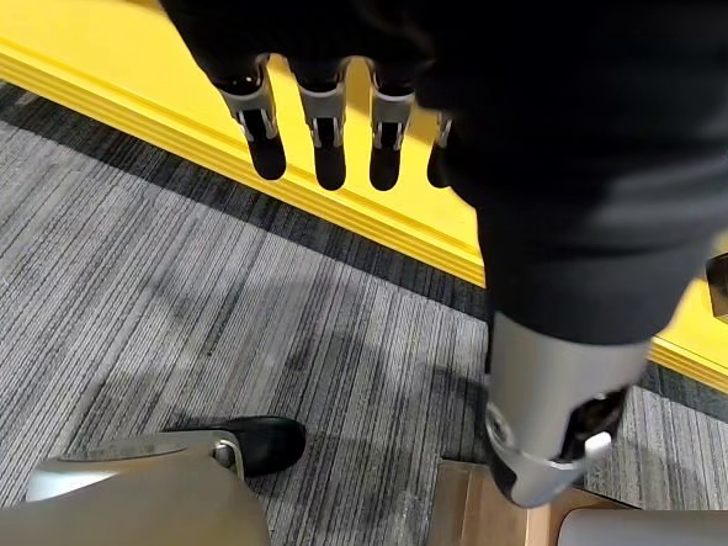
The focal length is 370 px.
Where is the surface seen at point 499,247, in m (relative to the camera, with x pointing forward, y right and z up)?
(0.061, 0.022, 0.004)

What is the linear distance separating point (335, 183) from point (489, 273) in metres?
0.136

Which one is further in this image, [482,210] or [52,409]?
[52,409]

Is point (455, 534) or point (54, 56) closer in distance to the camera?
point (54, 56)

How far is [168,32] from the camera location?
0.381 metres

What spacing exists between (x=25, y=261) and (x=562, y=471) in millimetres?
631

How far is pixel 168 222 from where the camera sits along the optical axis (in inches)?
22.07

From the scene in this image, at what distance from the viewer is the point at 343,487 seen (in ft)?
1.613

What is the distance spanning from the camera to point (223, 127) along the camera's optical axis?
35.5 cm

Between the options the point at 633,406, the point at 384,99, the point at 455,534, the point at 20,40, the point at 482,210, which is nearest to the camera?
the point at 482,210

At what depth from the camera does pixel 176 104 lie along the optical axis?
349 mm

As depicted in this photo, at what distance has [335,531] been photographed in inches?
18.59

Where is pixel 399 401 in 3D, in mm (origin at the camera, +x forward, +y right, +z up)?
(551, 53, -190)

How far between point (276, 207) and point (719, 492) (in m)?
0.944

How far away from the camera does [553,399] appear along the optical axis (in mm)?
67

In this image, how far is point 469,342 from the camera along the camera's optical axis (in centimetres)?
62.4

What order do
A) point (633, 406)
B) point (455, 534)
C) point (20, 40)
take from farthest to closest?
point (633, 406) > point (455, 534) > point (20, 40)

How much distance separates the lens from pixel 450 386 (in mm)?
581

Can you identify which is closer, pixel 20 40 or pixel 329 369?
pixel 20 40

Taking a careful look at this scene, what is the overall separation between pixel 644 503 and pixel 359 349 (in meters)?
0.531

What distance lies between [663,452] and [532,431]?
80.8 centimetres

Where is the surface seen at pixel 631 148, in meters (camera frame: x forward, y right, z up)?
(0.045, 0.033, 0.015)

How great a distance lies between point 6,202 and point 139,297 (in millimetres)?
213
